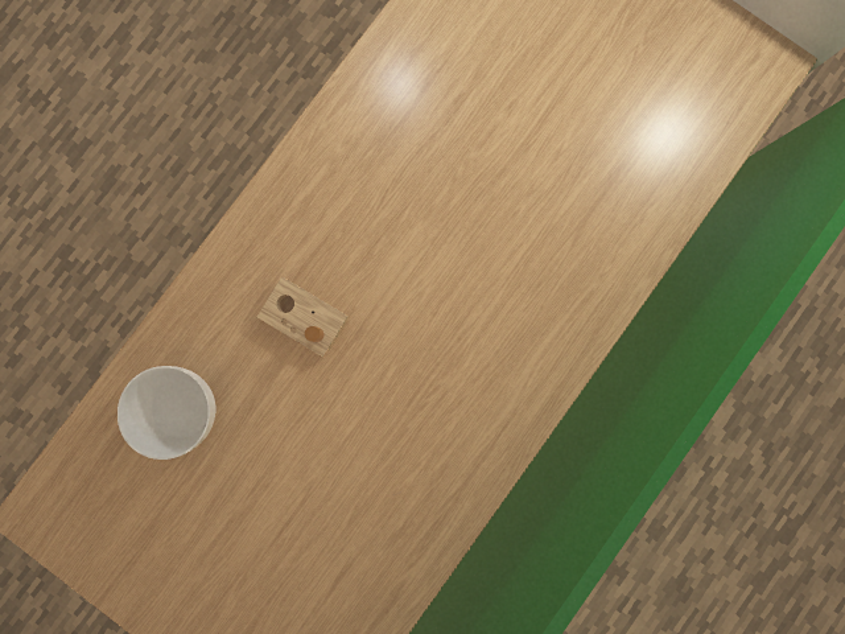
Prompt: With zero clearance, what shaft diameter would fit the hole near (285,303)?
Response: 2.8 cm

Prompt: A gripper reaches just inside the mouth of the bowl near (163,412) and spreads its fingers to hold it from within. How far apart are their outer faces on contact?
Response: 12.9 cm

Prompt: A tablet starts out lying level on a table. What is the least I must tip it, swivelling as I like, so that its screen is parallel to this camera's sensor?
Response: 4 deg

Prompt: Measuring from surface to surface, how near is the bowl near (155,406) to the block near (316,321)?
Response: 12.1 cm

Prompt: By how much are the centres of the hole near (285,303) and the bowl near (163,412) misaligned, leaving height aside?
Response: 23.0 cm

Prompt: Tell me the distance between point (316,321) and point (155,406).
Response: 28.4 cm

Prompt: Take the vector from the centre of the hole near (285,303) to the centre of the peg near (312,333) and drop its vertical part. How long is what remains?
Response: 6.8 cm

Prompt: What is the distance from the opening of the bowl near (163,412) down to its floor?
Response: 6.2 cm

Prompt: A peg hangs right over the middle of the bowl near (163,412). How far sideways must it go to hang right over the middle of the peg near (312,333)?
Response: 24.1 cm

